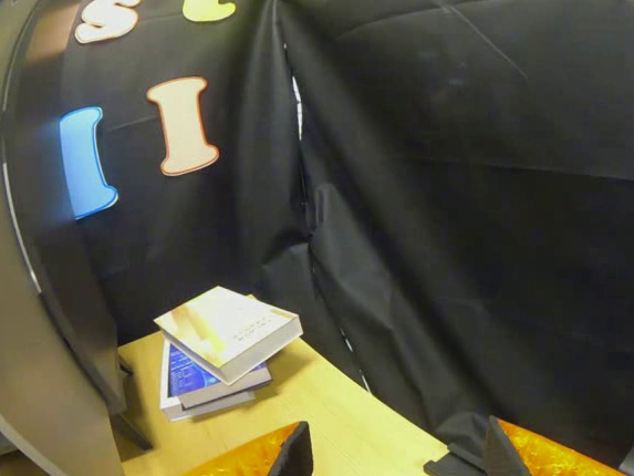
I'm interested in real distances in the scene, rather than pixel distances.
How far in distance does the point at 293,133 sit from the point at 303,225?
31.2 cm

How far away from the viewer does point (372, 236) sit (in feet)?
2.962

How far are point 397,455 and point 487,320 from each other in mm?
417

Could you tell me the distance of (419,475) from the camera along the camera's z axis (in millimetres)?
311

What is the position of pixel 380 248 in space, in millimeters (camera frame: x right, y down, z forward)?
(162, 30, 893)

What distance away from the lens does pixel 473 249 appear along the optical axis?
2.087 ft

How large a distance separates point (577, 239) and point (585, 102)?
25.2 centimetres

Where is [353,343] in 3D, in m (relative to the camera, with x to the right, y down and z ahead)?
(0.102, 0.357, 1.000)

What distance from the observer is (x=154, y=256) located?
827 mm

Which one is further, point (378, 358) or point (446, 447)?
point (378, 358)

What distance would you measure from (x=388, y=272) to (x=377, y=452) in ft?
1.918

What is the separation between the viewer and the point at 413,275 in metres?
0.801

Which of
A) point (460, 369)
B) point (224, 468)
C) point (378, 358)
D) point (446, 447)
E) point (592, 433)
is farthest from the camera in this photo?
point (378, 358)

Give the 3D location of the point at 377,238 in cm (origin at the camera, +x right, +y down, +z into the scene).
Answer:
(15.4, 0.1, 88.2)

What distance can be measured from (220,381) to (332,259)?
0.571 meters

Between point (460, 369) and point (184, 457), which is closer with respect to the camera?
point (184, 457)

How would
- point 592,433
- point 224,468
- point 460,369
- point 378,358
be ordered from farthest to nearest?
1. point 378,358
2. point 460,369
3. point 592,433
4. point 224,468

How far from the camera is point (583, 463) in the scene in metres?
0.066

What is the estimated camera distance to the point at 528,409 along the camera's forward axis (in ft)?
1.961

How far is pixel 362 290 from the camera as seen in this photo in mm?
946

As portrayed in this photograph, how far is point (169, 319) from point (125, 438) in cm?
27.0

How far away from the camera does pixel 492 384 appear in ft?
2.199

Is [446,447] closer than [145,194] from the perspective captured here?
Yes
